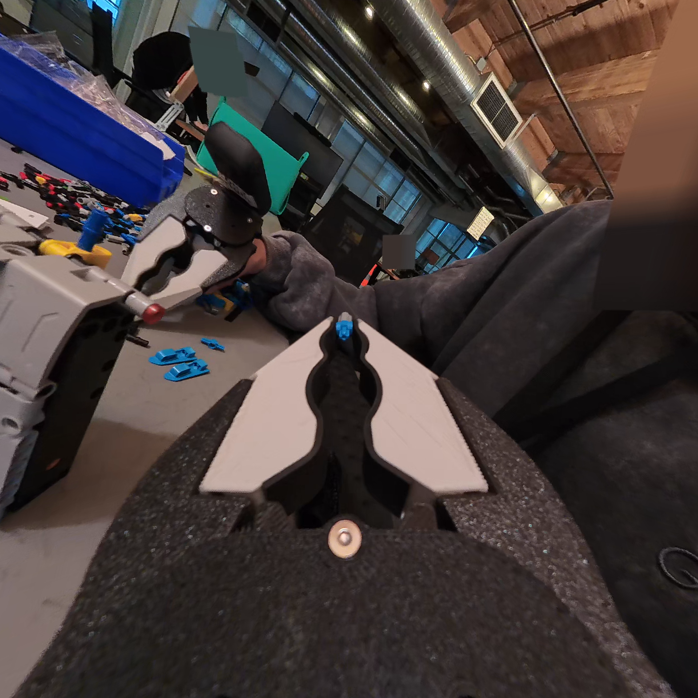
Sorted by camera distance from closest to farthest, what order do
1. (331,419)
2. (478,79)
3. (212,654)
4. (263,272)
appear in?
(212,654) → (331,419) → (263,272) → (478,79)

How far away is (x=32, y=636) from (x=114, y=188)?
54.6cm

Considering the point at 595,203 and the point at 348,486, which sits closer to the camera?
the point at 348,486

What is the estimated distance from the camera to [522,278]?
0.319 m

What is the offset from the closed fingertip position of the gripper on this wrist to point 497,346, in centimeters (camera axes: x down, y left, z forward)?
(1.2, -15.3, 14.9)

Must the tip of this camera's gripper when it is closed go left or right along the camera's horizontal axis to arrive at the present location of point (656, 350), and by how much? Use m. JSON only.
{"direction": "right", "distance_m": 0.223}

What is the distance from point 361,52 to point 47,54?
16.480ft

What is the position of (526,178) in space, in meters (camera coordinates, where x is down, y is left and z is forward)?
(-2.204, -2.289, 3.782)

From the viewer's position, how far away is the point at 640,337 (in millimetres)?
221

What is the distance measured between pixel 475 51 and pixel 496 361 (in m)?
4.873

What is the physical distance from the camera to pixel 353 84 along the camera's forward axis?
463.9 cm

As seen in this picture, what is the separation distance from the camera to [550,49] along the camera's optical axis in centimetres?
302.5

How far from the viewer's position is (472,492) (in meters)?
0.063

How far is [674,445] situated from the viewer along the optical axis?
18.5cm

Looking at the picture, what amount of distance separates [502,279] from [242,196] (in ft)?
0.968

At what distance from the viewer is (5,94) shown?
36.6 centimetres

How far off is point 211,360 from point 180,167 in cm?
54.3

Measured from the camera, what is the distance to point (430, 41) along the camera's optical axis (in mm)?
2877

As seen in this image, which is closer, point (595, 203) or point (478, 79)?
point (595, 203)

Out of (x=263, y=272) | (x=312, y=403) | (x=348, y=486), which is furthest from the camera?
(x=263, y=272)

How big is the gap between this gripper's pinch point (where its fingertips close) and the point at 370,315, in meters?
0.313

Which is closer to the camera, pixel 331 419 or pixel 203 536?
pixel 203 536

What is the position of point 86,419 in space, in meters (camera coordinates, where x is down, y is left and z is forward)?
(0.032, 0.119, 0.133)

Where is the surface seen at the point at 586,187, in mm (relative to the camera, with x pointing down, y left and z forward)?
(-2141, -3150, 3889)

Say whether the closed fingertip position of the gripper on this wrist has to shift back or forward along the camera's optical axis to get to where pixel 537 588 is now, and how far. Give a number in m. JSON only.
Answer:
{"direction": "back", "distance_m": 0.107}

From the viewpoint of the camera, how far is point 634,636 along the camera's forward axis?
0.171 metres

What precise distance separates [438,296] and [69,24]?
21.351 ft
